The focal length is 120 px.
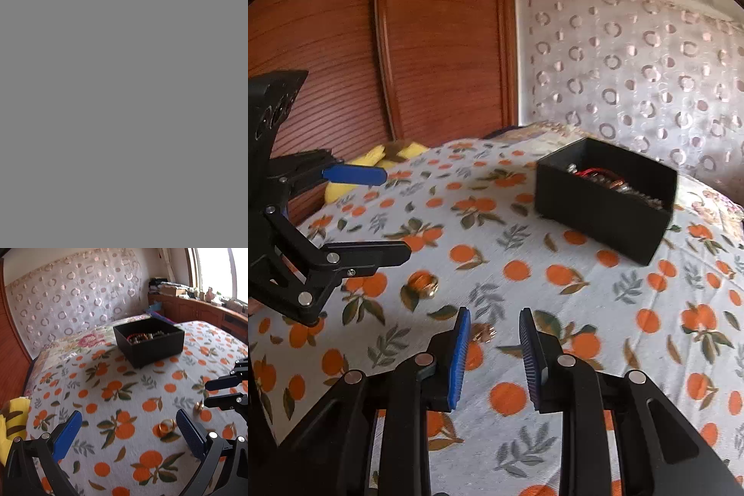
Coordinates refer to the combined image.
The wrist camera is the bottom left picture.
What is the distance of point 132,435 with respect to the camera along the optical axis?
0.456 feet

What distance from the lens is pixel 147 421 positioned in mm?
150

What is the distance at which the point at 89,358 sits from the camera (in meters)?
0.30

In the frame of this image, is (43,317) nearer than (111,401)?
No

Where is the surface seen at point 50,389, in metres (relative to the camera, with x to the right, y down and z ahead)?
(-0.177, 0.039, 0.239)

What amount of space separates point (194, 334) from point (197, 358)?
0.14 m

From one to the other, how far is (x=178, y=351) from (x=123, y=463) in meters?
0.24

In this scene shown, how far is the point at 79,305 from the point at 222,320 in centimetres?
204.5

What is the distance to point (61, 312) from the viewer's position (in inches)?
61.59

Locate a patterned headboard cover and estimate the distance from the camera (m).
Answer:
(76, 298), 1.529 m

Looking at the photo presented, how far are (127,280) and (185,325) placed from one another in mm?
1908

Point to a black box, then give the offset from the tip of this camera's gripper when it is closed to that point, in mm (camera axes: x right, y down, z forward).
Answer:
(158, 347), offset (61, -90, 92)

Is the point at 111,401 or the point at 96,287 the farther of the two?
the point at 96,287

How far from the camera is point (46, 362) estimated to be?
0.83 m

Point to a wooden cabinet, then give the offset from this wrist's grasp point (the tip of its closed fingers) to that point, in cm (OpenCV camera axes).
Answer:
[202,309], offset (93.9, -83.3, 92.2)

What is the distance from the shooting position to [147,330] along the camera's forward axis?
1.061ft

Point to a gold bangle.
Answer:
(166,426)

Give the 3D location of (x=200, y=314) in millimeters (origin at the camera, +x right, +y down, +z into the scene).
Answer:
(950, -745, 1126)

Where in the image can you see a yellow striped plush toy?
[11,427]

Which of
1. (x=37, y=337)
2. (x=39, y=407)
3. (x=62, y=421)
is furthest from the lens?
(x=37, y=337)

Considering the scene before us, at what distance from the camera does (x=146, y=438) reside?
5.19 inches

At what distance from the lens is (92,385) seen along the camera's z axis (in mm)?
222
